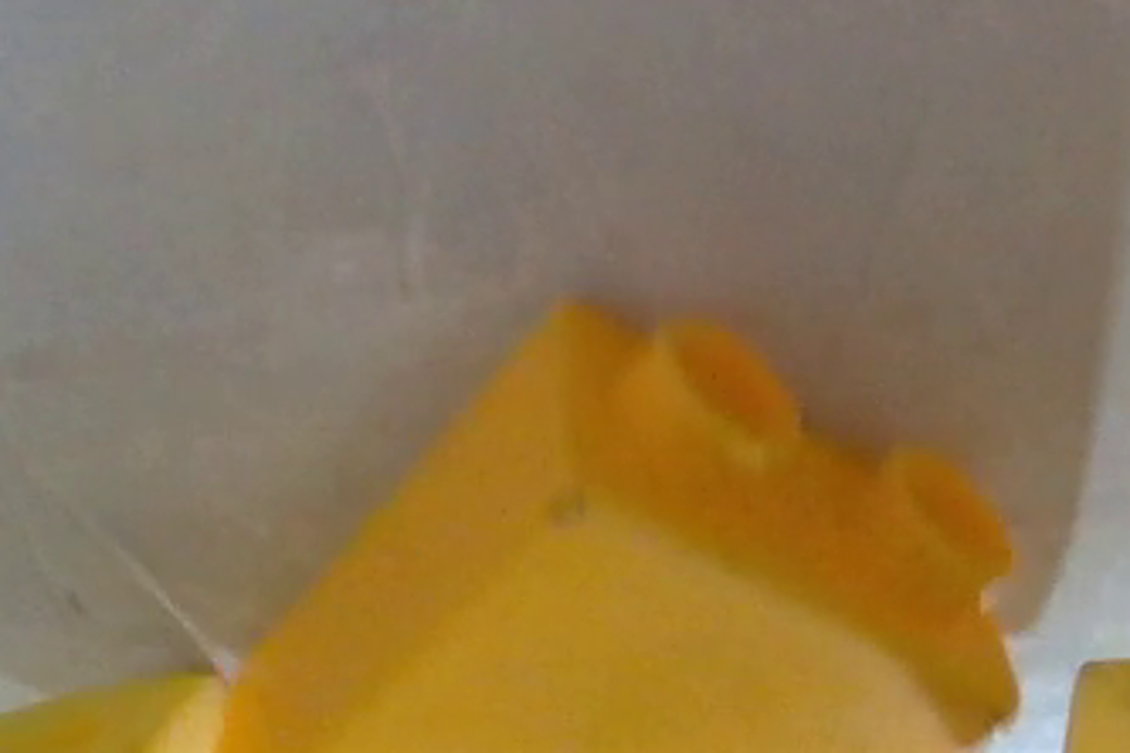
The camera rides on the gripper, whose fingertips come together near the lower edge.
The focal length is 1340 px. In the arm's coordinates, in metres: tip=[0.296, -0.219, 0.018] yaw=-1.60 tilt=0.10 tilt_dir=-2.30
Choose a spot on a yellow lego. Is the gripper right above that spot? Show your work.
Yellow lego: pixel (595, 751)
Going straight down, the gripper lands at: (650, 732)
Gap right in the image ≈ -0.003 m
Gap up in the image ≈ 0.015 m
Image right, in the arm's axes = (cos(yaw), sin(yaw)) = (cos(-1.60), sin(-1.60)) = (-0.029, -1.000)
Image up, in the arm's axes = (-sin(yaw), cos(yaw)) = (1.000, -0.029)
Move = gap right × image right + gap up × image up = -0.003 × (-0.029, -1.000) + 0.015 × (1.000, -0.029) = (0.015, 0.003) m
Goal = tip + move = (0.296, -0.219) + (0.015, 0.003) = (0.311, -0.216) m
Length of the move = √(0.015² + 0.003²) = 0.015 m
Lined up (within 0.02 m)? 0.015 < 0.02, so yes
